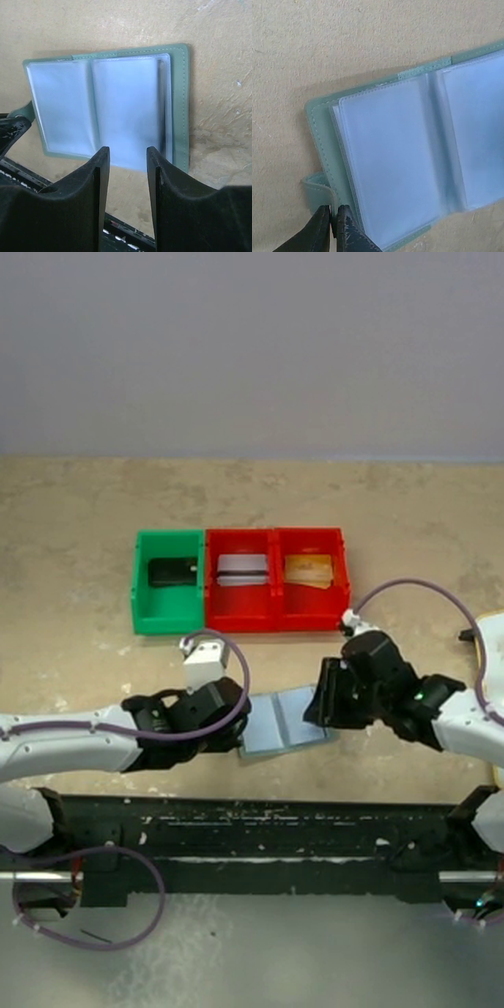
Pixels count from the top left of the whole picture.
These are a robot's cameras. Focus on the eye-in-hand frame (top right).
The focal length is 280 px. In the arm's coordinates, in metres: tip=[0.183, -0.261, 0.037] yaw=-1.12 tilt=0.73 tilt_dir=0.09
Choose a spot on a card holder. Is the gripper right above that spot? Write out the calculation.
Card holder: pixel (427, 147)
Spot straight below the gripper: (327, 204)
Error right in the picture ~ 0.063 m
Error up in the picture ~ 0.031 m
Picture right, in the arm's axes = (cos(yaw), sin(yaw)) = (cos(-1.12), sin(-1.12)) = (0.436, -0.900)
Picture up, in the arm's axes = (-sin(yaw), cos(yaw)) = (0.900, 0.436)
Move = error right * picture right + error up * picture up = 0.063 * (0.436, -0.900) + 0.031 * (0.900, 0.436) = (0.055, -0.043) m
Target = tip + move = (0.183, -0.261) + (0.055, -0.043) = (0.238, -0.304) m
Length of the move = sqrt(0.055**2 + (-0.043)**2) = 0.070 m
Lined up (within 0.02 m)? 0.070 >= 0.02, so no
